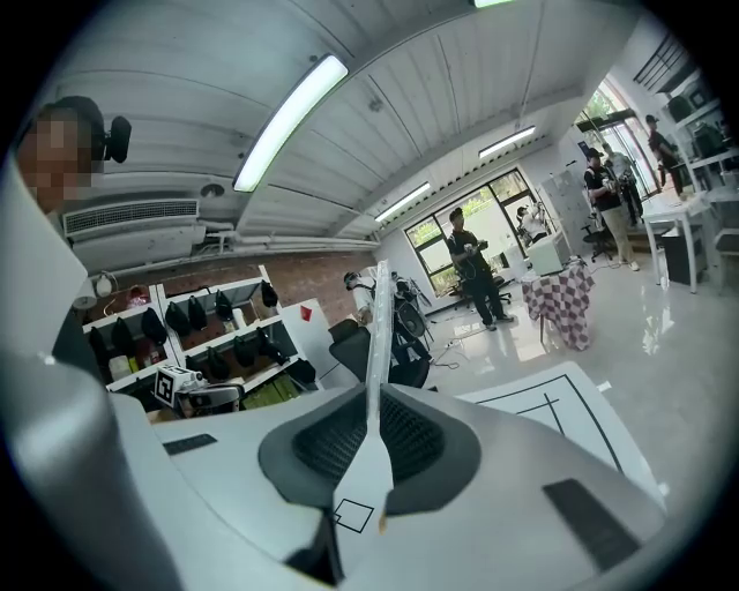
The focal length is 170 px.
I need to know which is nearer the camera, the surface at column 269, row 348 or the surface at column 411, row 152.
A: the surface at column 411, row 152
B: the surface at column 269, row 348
B
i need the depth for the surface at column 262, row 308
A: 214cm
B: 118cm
A
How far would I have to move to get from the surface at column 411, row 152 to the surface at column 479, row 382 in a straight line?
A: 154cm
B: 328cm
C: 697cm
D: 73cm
B
